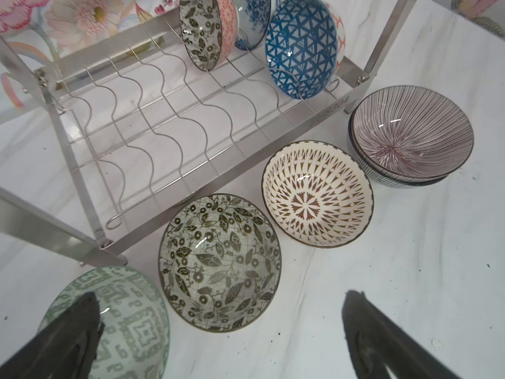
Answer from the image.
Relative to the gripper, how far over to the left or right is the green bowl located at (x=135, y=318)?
8.8 cm left

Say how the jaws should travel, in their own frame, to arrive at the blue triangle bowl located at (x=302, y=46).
10.5 cm right / 7.2 cm up / 28.0 cm forward

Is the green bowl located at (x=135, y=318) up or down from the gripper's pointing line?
down

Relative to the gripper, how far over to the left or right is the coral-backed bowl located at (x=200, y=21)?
2.9 cm left

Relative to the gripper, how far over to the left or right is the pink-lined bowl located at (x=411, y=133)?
24.0 cm right

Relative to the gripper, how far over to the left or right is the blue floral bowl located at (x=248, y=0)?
5.0 cm right

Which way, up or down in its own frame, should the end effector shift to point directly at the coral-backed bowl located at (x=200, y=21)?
up

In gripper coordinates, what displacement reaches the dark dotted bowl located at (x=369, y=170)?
16.6 cm right / 4.0 cm down / 17.9 cm forward

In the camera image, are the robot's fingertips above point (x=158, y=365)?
yes

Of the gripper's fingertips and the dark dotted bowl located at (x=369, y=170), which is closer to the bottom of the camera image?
the gripper's fingertips

